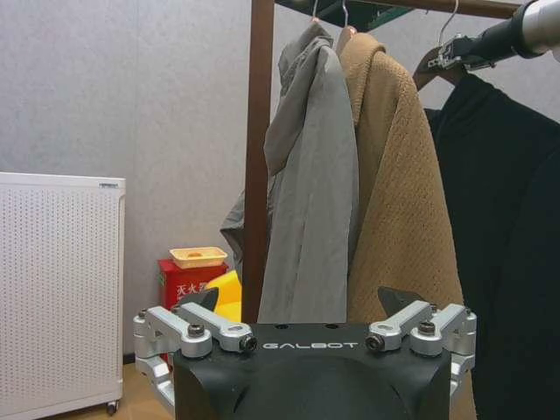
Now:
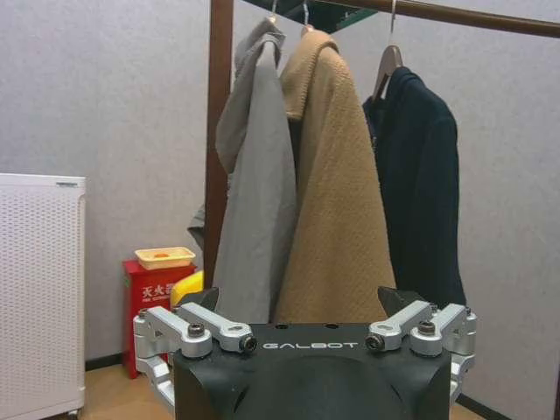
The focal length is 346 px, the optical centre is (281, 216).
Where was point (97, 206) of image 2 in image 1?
[135, 206]
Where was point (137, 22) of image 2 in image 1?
[175, 28]
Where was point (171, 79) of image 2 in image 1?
[206, 82]
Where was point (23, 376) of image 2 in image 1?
[67, 367]
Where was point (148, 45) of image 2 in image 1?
[184, 51]
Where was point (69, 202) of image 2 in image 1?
[110, 202]
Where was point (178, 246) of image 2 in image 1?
[211, 246]
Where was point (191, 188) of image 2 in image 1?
[223, 189]
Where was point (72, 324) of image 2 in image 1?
[112, 319]
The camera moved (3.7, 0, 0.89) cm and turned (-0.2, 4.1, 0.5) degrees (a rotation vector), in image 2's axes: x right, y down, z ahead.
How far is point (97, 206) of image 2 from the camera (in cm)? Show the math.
Match in image 1: (135, 206)
Lens distortion: small
With the camera's turn undone = (135, 206) rotated by (0.2, -4.1, -0.5) degrees = (105, 206)
Shift in x = 105 - 97 = 8 px, too small to triangulate
Depth by eye ≈ 184.1 cm
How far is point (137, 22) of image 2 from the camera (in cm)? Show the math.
Match in image 1: (175, 28)
Lens distortion: small
With the camera's turn undone = (175, 28) rotated by (0.2, -4.1, -0.5) degrees = (145, 23)
Shift in x = 145 - 137 = 8 px, too small to triangulate
Depth by eye ≈ 181.1 cm
